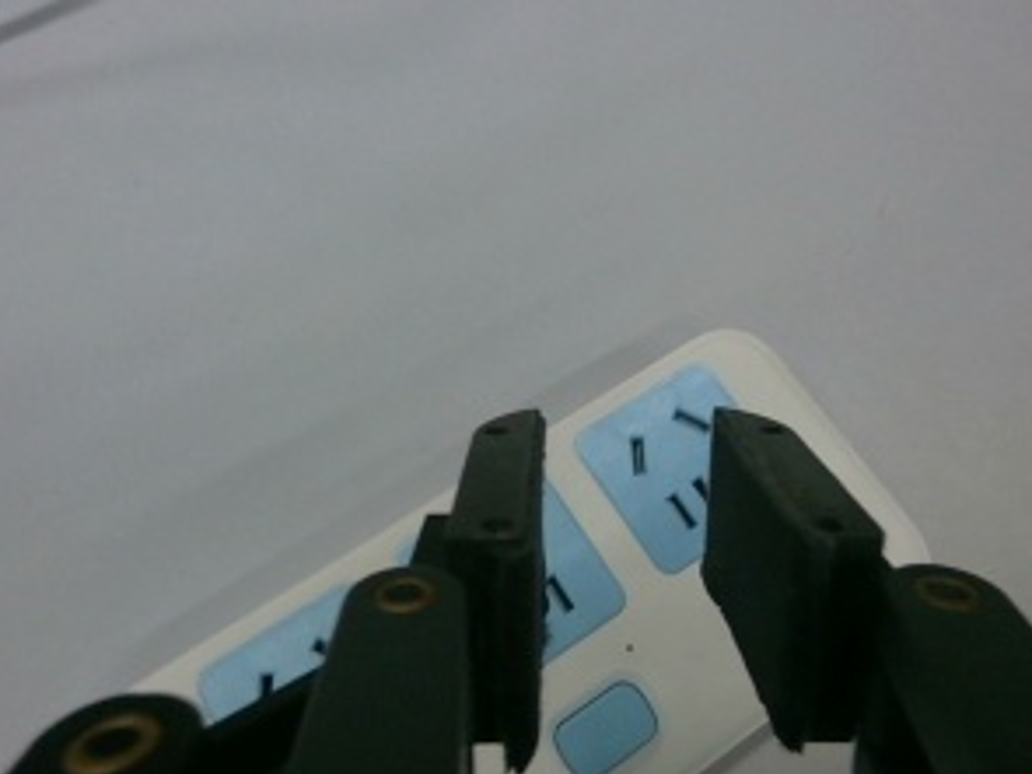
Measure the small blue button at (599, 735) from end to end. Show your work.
Real size ~ 1.8 cm
Opposite edges: (565, 760), (648, 700)
Size in the image = sqrt((648 - 565)**2 + (760 - 700)**2) = 102 px
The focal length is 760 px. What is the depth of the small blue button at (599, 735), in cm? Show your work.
Depth = focal length * real size / size in the image = 760 * 1.8 / 102 = 13.4 cm
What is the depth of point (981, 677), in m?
0.06
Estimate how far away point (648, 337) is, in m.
0.20
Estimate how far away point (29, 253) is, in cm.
20.4
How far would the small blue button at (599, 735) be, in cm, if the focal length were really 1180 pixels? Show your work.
Depth = focal length * real size / size in the image = 1180 * 1.8 / 102 = 20.8 cm
